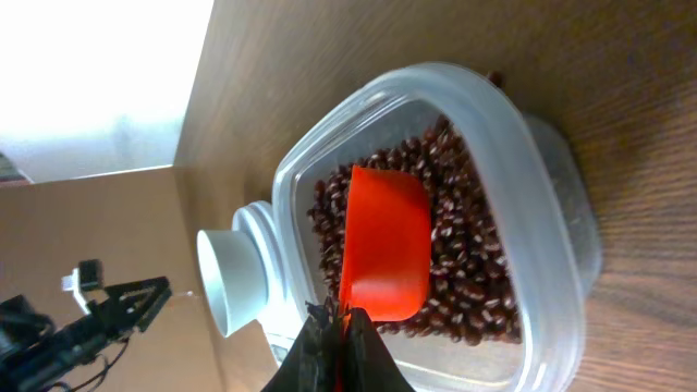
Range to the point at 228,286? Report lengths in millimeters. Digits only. 345
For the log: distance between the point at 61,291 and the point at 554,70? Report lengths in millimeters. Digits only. 1221
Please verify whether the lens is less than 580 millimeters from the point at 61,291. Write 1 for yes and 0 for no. 0
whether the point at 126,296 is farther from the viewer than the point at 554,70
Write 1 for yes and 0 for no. 1
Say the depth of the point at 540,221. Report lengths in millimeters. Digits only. 84
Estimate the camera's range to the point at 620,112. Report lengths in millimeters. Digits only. 124
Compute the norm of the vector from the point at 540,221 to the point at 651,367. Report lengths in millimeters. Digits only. 99
